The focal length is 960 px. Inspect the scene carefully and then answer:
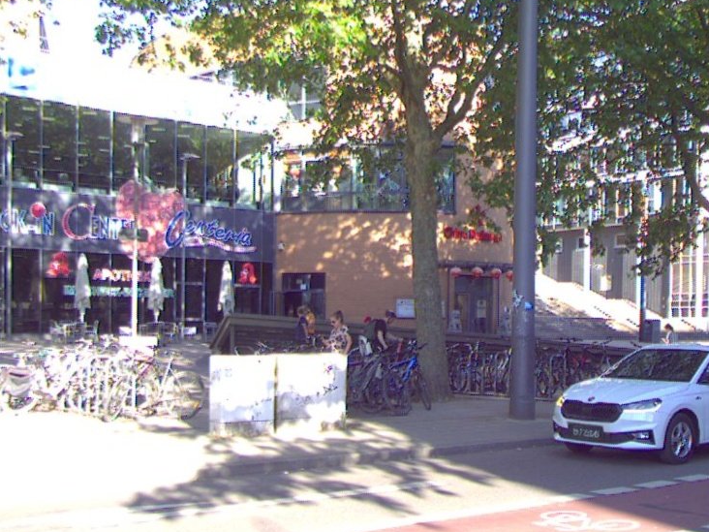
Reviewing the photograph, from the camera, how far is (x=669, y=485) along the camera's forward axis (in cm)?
936

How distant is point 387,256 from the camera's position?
149 ft

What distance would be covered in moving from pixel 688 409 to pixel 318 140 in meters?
17.8

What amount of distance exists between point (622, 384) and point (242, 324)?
766 inches

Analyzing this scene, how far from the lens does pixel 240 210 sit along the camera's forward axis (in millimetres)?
46486

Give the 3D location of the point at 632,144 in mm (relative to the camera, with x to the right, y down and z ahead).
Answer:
(8768, -3643, 30084)

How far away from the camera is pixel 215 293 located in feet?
149

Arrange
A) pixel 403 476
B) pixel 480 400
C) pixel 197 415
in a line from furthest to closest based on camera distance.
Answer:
pixel 480 400, pixel 197 415, pixel 403 476

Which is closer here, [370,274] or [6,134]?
[6,134]

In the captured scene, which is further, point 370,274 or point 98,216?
point 370,274

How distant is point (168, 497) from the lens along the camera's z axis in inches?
345

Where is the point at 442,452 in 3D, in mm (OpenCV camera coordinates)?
(1128, 2296, 12158)

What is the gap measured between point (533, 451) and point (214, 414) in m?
4.15

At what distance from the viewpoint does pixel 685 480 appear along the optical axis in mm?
9755

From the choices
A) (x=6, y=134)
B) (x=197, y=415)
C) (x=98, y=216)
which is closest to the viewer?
(x=197, y=415)

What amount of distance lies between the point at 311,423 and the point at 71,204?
31292 millimetres

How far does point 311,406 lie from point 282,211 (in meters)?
34.6

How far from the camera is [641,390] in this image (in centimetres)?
1147

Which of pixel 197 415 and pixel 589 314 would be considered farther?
pixel 589 314

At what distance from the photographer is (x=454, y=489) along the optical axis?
9.23 m

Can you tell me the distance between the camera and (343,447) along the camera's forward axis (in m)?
11.4

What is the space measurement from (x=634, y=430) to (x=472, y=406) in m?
5.46

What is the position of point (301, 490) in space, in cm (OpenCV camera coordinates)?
(-50, 209, 918)
